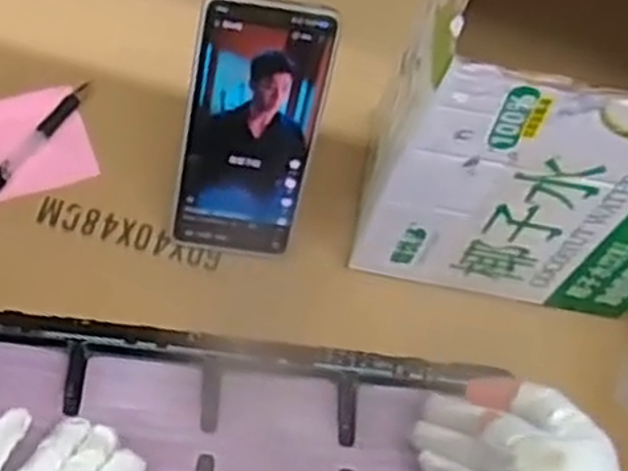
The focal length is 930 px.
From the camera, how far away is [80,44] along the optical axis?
2.274ft

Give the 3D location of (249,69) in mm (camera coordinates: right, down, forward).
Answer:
(-37, -95, 538)

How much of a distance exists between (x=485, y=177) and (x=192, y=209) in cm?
17.9

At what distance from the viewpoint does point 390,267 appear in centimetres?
60.2

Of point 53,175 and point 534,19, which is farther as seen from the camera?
point 534,19

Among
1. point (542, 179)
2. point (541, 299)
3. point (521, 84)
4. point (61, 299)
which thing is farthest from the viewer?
point (541, 299)

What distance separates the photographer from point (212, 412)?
55.4 cm

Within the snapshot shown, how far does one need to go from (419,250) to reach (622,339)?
0.14 metres

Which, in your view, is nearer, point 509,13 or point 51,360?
point 51,360

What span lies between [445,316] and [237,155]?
170 millimetres

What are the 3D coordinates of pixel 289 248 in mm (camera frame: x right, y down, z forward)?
(-17, 8, 620)

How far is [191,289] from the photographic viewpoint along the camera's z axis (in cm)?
59.0

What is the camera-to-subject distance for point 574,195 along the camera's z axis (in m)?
0.53

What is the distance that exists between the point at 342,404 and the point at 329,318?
0.181ft

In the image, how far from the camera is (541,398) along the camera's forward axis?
508 mm

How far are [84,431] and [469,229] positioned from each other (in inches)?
9.95

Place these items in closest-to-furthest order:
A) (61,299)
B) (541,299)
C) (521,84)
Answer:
(521,84) < (61,299) < (541,299)

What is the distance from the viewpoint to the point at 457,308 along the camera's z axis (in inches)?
24.41

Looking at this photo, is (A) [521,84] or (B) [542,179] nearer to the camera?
(A) [521,84]

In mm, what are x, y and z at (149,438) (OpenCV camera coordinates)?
(-97, 119, 539)

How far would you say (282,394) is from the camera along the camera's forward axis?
56.5 centimetres

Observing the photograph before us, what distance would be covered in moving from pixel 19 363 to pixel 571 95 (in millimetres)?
336

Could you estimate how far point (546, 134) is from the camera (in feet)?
1.58
